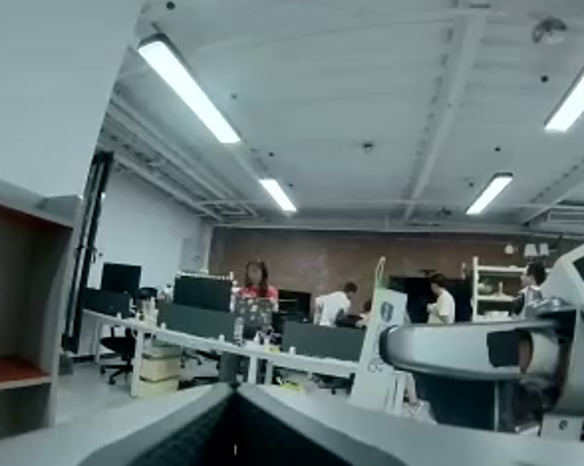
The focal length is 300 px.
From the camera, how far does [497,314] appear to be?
159.27 inches

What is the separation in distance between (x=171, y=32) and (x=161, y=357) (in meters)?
2.842

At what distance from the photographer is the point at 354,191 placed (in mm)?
4638

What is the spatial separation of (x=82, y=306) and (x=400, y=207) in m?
4.639

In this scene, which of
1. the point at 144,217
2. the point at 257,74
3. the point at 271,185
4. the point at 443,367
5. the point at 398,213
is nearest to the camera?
the point at 443,367

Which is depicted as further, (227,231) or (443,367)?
(227,231)

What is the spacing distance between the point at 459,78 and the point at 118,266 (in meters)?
3.569

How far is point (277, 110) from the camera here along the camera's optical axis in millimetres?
2706

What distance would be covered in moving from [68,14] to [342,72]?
2061mm

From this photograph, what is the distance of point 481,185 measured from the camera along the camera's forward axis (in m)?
3.964

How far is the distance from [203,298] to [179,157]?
179.6cm

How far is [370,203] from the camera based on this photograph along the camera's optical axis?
482.2cm

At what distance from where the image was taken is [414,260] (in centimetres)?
486.8

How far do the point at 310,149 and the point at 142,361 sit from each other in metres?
2.943

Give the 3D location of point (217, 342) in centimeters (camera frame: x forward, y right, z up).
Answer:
(237.1, -60.5, -92.7)

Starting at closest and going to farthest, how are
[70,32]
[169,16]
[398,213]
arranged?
[70,32], [169,16], [398,213]

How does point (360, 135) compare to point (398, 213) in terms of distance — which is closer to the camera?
point (360, 135)

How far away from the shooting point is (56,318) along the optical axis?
1.303ft

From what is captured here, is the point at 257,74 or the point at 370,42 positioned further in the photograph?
the point at 257,74

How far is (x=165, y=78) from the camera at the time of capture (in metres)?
1.629

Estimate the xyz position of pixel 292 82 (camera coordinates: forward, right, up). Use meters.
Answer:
(2.326, 0.040, 1.232)

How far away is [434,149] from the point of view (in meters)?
2.813

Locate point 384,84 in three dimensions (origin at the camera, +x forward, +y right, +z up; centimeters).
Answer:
(228.3, 76.7, 117.8)
